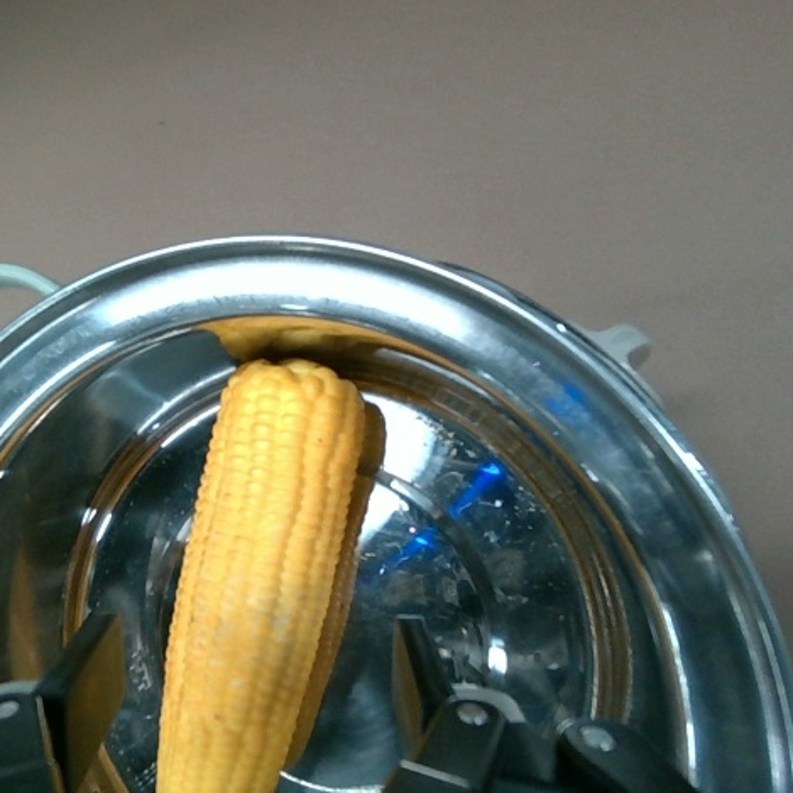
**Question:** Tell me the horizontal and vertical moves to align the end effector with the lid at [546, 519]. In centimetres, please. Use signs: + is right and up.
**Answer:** (8.4, 2.2)

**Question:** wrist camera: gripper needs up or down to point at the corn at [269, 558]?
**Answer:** up

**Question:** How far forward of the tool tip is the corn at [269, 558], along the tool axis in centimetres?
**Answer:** 3.4

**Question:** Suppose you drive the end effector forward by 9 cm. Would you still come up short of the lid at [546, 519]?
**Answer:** No

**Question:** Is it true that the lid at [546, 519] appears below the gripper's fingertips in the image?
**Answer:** No

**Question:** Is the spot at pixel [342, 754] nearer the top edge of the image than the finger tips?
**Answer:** No

